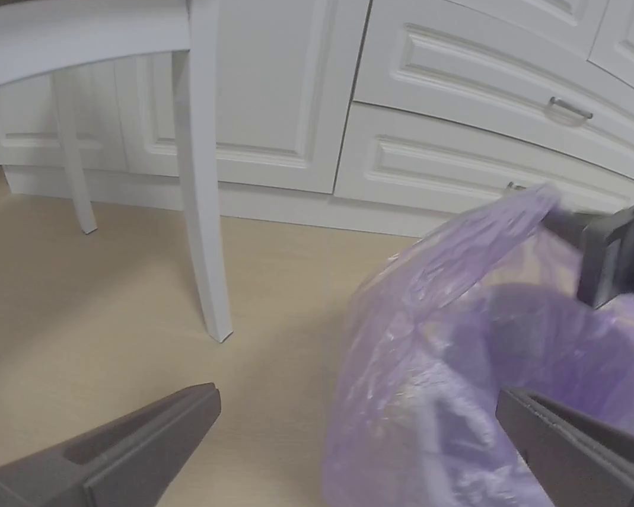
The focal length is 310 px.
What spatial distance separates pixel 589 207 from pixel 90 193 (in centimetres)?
113.6

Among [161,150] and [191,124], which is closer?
[191,124]

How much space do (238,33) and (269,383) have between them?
1.615 feet

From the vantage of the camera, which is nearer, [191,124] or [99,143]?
[191,124]

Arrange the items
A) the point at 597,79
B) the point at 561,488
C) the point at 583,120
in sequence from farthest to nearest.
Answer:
the point at 583,120
the point at 597,79
the point at 561,488

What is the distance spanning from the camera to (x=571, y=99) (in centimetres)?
39.8

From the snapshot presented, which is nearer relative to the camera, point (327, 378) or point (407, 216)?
point (327, 378)

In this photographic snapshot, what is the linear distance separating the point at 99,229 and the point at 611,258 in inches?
28.69

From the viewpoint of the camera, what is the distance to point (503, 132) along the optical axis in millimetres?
460

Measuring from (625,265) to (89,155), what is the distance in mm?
768

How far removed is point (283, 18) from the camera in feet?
1.229

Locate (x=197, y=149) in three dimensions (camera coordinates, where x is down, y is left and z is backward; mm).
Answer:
(-83, 99, -237)

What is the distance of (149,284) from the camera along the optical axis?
46.8cm

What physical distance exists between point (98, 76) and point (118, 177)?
201mm

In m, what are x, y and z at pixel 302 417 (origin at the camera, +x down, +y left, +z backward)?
(0.196, 0.021, -0.347)

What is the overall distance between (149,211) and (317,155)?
1.217 feet

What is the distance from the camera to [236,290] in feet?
1.594

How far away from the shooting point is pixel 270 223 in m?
0.627

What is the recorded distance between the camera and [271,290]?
0.495 metres

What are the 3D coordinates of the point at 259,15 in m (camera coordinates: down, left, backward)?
(-0.341, 0.092, -0.372)

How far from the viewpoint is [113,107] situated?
46.0 cm

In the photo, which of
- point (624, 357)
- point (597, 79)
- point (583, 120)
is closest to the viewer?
point (624, 357)

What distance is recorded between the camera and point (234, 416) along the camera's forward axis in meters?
0.339
